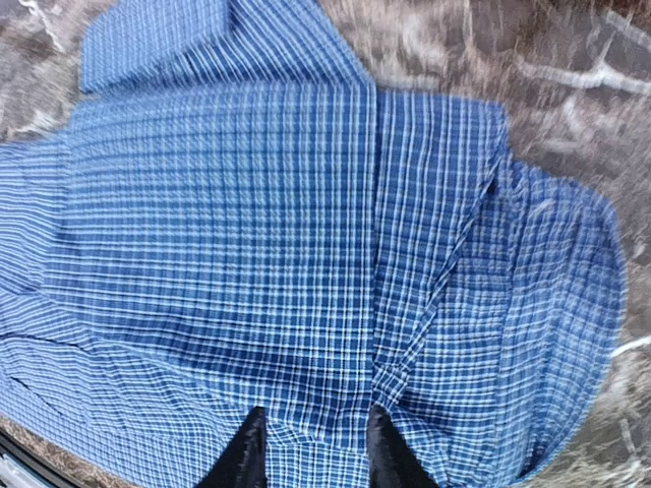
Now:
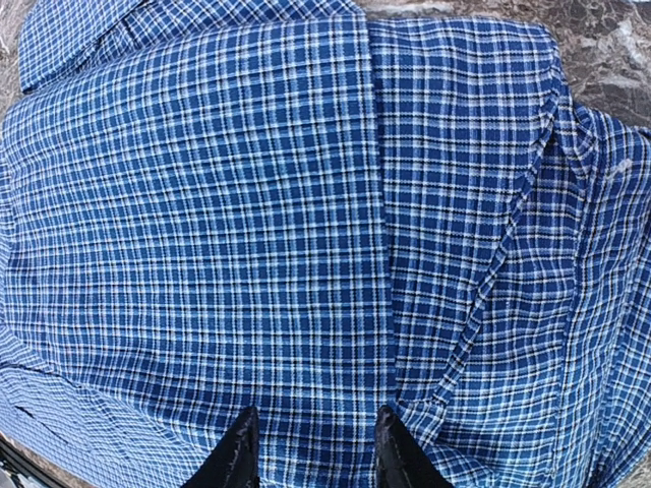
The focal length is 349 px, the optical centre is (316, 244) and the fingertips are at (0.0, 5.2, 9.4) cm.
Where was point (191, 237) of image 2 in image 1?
[228, 230]
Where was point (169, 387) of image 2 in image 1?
[196, 345]
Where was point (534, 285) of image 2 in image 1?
[477, 285]
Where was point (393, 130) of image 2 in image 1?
[385, 168]
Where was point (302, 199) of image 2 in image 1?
[317, 210]
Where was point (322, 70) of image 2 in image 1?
[343, 122]
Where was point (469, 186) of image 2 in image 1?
[434, 211]
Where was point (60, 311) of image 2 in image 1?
[101, 280]
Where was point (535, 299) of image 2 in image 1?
[477, 295]
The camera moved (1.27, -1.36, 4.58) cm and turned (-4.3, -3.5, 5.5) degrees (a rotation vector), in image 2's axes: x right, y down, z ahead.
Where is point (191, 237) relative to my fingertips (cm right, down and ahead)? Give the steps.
Same point in image 1: (228, 230)
Lens distortion: small
With the camera's turn undone = (228, 230) rotated by (4.3, 3.5, -5.5) degrees = (248, 211)
Disparity in x = 248 - 191 = 57 px
Pixels from centre = 248 - 316 = -68 px
Depth = (focal length · move right - pixels from centre · move ahead) / disparity = (349 · 1.27 - (-68) · 4.58) / 57 = (443.23 - (-311.44)) / 57 = 754.67 / 57 = 13.2 cm
Right of the camera ≈ -4.9 cm
Down from the camera ≈ -0.3 cm
Offset = (right, down, depth) - fingertips = (-4.9, -0.3, 13.2) - (0.0, 5.2, 9.4) = (-4.9, -5.5, 3.8) cm
Between the fingers? no
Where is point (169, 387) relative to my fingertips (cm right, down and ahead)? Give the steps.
Same point in image 1: (196, 345)
Lens distortion: too large to triangulate
Depth by eye ≈ 12.2 cm
Right of the camera ≈ -5.8 cm
Down from the camera ≈ 5.7 cm
Offset = (right, down, depth) - fingertips = (-5.8, 5.7, 12.2) - (0.0, 5.2, 9.4) = (-5.8, 0.5, 2.8) cm
Between the fingers? no
